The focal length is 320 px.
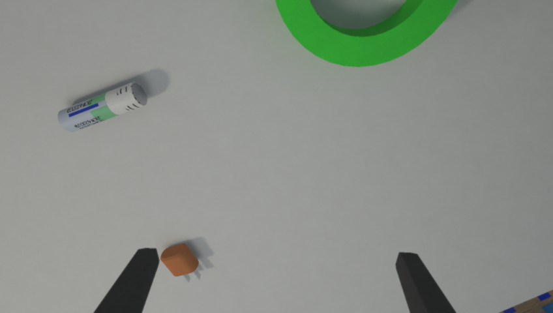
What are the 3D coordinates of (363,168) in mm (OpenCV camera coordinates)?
(77, 11, 287)

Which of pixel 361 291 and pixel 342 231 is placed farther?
pixel 361 291

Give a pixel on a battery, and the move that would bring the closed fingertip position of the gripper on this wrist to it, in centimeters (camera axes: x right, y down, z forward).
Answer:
[102,107], offset (-12.7, -7.5, 11.0)

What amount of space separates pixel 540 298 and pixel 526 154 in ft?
7.53

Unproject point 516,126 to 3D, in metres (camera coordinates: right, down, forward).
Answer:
(0.195, -0.024, 0.265)

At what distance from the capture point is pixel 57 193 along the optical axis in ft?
0.99

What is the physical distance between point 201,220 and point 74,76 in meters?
0.16

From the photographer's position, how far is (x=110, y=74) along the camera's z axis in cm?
24.2

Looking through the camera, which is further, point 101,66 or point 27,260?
point 27,260

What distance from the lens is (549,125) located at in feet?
0.87

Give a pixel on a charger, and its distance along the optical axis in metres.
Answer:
(180, 261), 0.325 metres

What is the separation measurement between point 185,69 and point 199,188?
0.364 feet

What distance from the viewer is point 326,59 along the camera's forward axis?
0.21 m

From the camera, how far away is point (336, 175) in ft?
0.95

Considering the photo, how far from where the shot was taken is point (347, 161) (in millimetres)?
283

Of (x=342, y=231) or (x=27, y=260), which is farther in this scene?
(x=27, y=260)

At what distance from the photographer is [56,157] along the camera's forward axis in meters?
0.28

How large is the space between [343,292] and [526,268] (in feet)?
0.66

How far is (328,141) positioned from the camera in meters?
0.27
